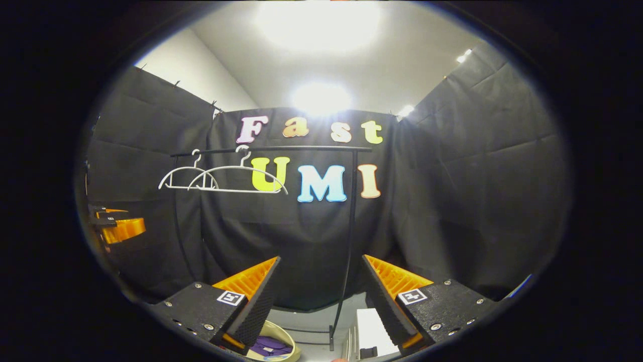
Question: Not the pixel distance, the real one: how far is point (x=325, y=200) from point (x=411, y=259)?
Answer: roughly 70.8 cm

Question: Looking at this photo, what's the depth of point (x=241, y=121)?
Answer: roughly 127.0 cm

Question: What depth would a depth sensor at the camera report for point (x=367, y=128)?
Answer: roughly 129.9 cm

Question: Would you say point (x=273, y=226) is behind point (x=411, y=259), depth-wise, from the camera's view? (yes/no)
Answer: yes

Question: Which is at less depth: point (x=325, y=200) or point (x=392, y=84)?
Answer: point (x=325, y=200)

